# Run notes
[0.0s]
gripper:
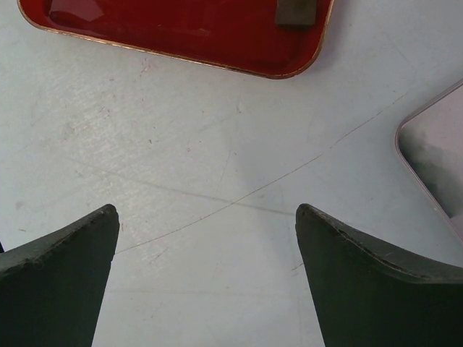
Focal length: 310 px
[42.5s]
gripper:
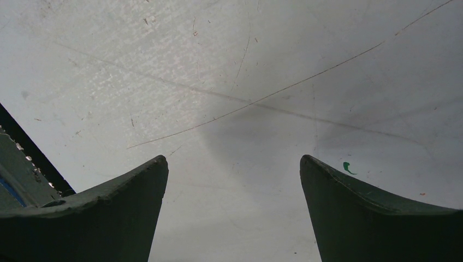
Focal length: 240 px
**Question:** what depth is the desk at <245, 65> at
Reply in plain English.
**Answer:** Estimated at 14.4 cm.

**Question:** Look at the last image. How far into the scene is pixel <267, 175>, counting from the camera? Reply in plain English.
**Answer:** I'd say 17.7 cm.

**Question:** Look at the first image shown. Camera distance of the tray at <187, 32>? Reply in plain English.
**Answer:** Close to 24.4 cm.

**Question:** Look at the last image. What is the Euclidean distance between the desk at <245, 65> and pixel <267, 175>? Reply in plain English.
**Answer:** The distance is about 8.3 cm.

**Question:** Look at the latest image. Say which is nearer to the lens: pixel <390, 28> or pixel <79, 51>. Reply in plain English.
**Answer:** Looks like pixel <390, 28>.

